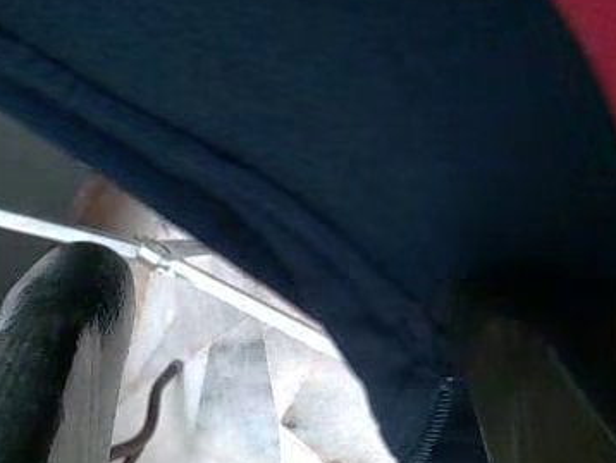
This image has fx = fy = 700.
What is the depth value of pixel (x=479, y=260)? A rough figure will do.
100 millimeters.
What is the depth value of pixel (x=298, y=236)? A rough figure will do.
107 millimeters.
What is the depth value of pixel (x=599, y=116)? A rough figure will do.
81 millimeters.
